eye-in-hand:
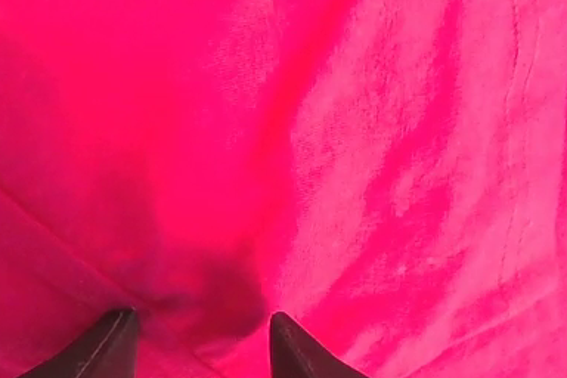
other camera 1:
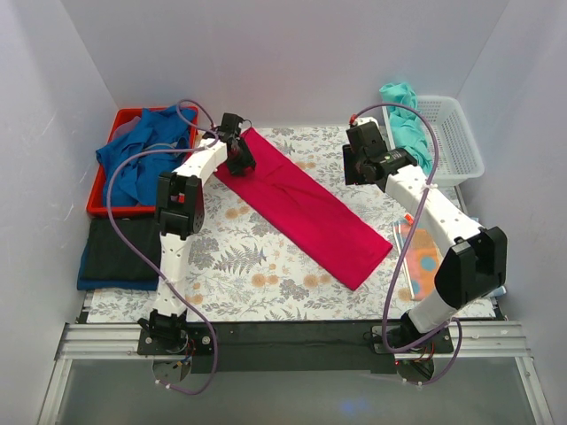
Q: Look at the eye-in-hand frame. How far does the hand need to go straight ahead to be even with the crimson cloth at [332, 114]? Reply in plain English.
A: 3.3 cm forward.
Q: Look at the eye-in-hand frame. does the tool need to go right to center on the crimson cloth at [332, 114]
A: yep
